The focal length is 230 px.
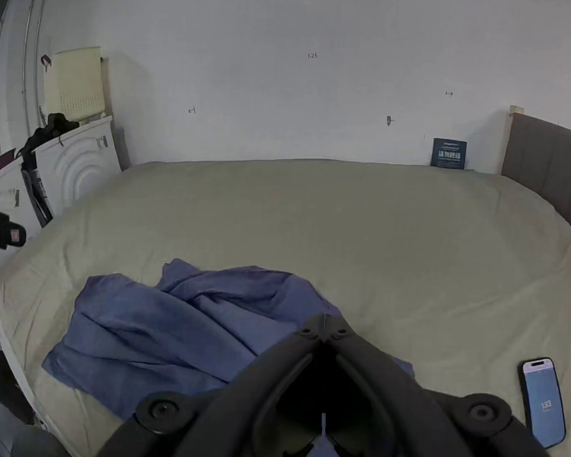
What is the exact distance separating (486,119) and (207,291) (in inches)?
49.71

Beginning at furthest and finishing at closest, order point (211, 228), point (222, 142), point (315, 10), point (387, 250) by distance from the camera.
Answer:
point (222, 142)
point (315, 10)
point (211, 228)
point (387, 250)

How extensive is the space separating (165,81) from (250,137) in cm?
63.0

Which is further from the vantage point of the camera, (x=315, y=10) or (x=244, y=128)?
(x=244, y=128)

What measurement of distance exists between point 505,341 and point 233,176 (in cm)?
94.1

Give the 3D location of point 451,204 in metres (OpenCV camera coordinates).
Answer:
(0.477, -0.064, 0.550)

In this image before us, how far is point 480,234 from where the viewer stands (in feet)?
1.37

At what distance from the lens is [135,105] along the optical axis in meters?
1.15

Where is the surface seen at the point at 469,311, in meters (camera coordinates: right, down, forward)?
(0.289, 0.142, 0.280)

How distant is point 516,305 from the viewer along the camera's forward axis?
0.25 m

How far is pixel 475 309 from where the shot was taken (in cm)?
27.8

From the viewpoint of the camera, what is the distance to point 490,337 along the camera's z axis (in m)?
0.23

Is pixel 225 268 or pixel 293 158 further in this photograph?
pixel 293 158

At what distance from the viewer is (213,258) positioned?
47.3 centimetres

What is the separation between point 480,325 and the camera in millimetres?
254

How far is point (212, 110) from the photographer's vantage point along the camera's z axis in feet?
3.50

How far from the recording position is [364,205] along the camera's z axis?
1.975 feet

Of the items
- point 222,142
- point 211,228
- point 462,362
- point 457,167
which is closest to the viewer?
point 462,362

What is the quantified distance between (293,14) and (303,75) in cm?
30.1

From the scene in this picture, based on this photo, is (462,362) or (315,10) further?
(315,10)

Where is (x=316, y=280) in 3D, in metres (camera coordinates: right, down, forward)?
(0.053, 0.091, 0.398)

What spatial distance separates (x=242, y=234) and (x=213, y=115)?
846mm

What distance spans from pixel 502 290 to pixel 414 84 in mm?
899
